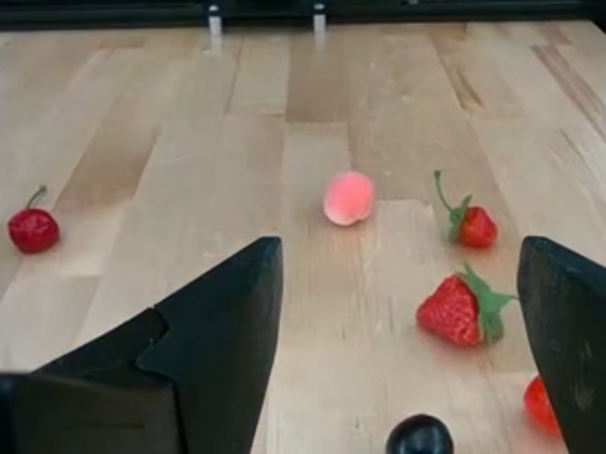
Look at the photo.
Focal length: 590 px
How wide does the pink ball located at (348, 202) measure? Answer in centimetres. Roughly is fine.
3
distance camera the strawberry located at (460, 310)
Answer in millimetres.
267
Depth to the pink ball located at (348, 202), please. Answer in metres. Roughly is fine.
0.34
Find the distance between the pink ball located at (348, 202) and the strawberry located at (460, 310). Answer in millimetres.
101
